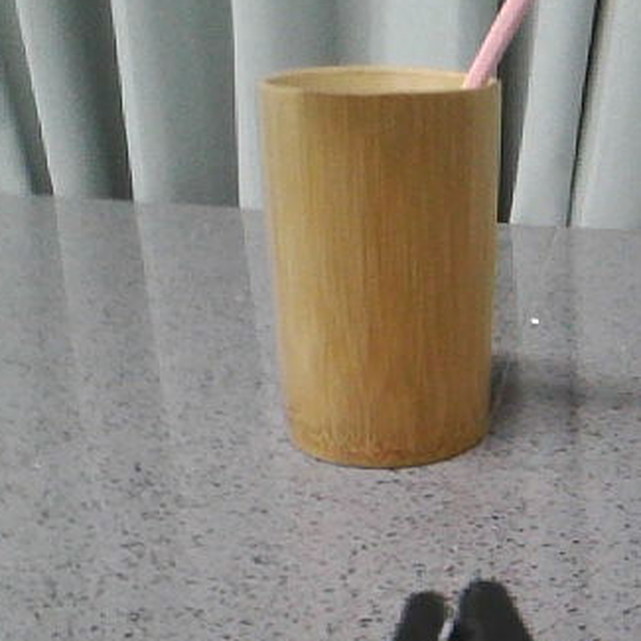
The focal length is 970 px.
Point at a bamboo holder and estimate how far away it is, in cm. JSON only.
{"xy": [377, 152], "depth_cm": 29.6}
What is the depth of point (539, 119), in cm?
65.5
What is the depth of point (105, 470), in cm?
34.3
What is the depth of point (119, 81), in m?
0.739
